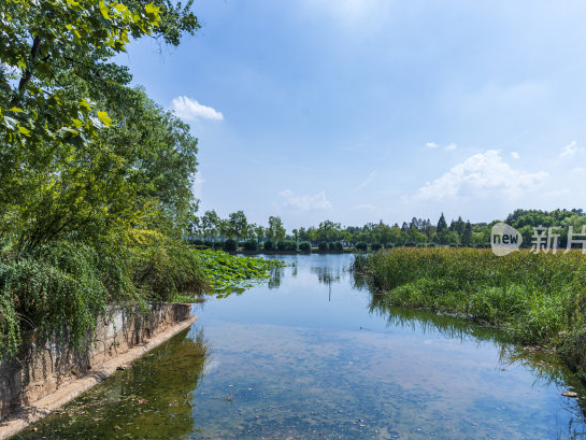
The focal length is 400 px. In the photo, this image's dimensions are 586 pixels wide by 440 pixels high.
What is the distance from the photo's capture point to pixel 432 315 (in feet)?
35.2

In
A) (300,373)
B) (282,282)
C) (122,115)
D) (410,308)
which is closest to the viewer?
(300,373)

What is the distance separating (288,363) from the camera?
6.42 metres

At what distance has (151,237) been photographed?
23.8 feet

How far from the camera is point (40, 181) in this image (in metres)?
4.74

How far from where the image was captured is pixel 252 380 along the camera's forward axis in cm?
551

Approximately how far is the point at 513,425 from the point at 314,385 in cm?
243

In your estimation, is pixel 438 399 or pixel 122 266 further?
pixel 122 266

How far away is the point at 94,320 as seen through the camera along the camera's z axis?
4856 mm

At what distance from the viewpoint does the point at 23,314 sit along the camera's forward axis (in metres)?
4.13

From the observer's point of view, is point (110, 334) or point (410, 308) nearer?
point (110, 334)

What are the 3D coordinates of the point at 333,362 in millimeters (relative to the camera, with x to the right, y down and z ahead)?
(690, 2404, 6535)

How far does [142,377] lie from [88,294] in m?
1.64

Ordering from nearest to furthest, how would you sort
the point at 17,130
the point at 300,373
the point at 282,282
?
the point at 17,130, the point at 300,373, the point at 282,282

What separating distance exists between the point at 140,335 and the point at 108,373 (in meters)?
1.61

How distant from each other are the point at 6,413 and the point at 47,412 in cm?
35

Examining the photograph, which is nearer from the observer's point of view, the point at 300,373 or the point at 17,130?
the point at 17,130

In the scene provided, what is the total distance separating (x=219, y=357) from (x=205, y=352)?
0.43 metres

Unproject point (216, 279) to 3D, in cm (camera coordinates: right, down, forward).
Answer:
(-336, 265, 1738)

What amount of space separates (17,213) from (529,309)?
961 cm

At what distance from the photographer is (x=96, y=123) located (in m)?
3.58

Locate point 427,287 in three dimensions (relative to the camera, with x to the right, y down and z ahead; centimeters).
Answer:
(440, 224, 1277)

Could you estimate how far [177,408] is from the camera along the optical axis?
445cm
